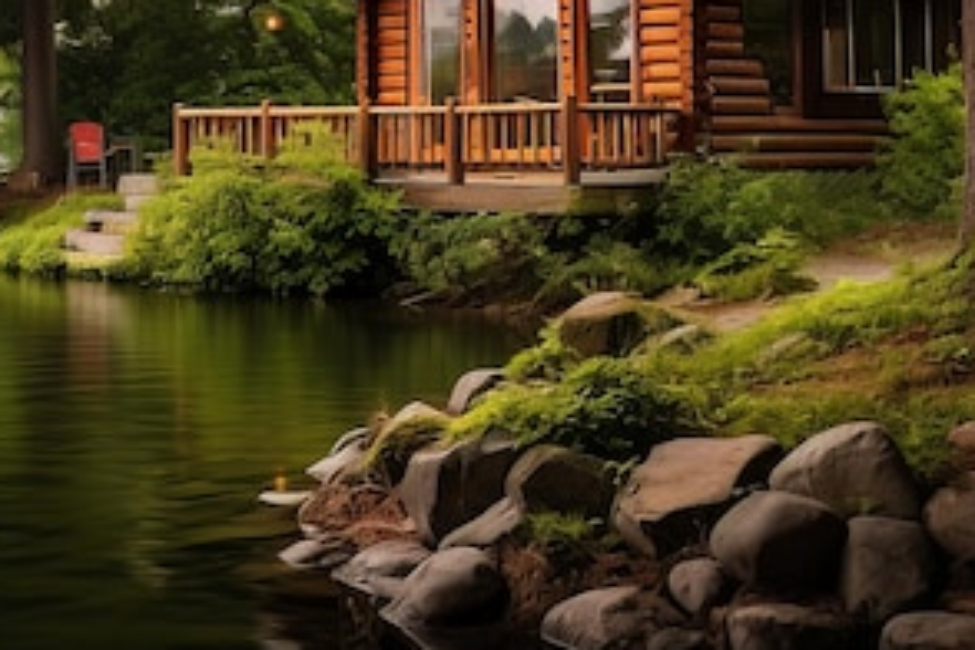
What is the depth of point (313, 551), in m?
8.828
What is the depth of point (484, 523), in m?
8.250
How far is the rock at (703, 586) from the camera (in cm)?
727.0
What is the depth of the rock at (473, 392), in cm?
1086.7
